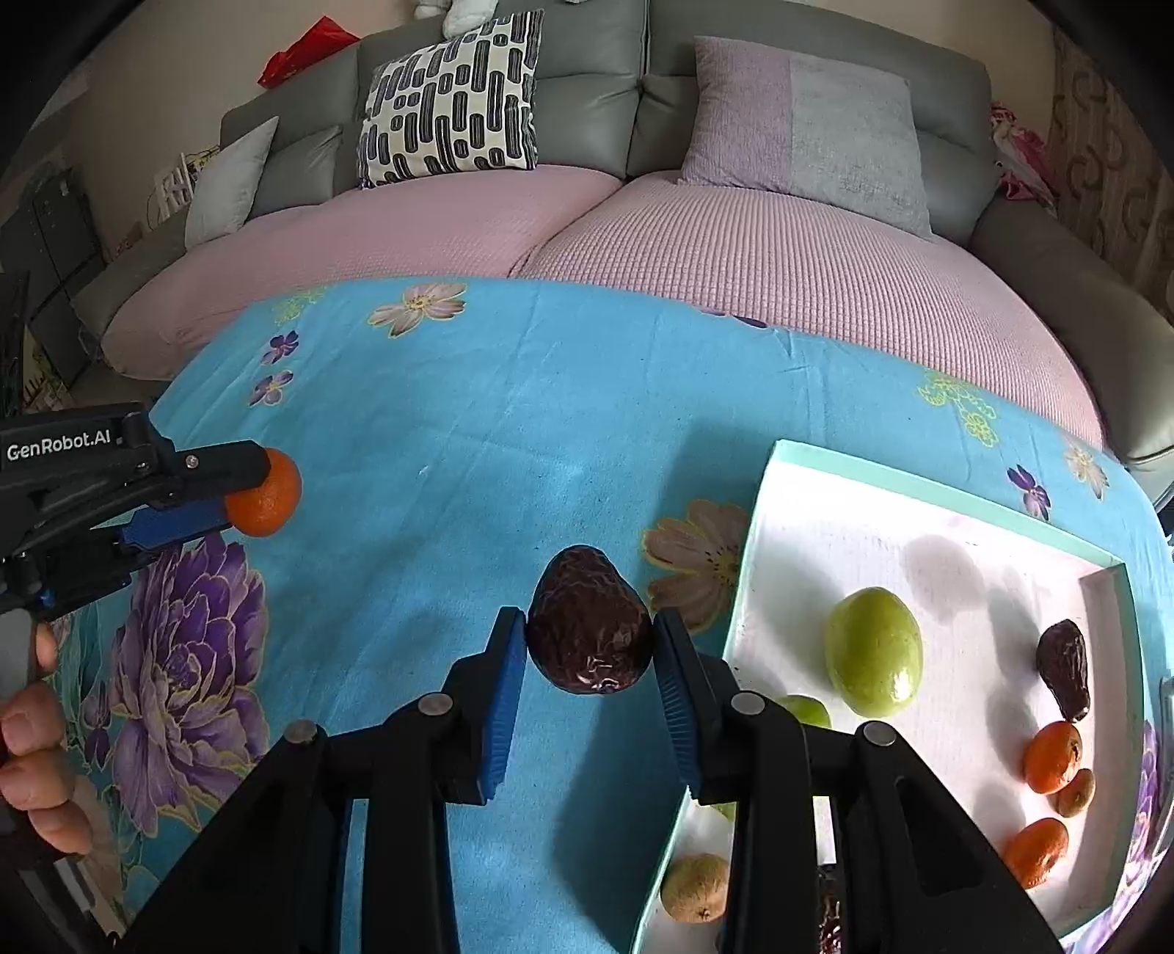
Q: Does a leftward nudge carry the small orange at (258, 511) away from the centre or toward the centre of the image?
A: away from the centre
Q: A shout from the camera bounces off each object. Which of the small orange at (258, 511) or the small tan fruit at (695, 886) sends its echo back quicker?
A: the small tan fruit
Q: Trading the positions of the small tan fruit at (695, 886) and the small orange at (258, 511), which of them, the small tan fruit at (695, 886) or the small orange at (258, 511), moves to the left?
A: the small tan fruit
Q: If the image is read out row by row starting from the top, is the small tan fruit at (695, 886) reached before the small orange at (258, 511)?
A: no
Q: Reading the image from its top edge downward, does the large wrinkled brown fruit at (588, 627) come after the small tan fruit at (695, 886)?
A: no
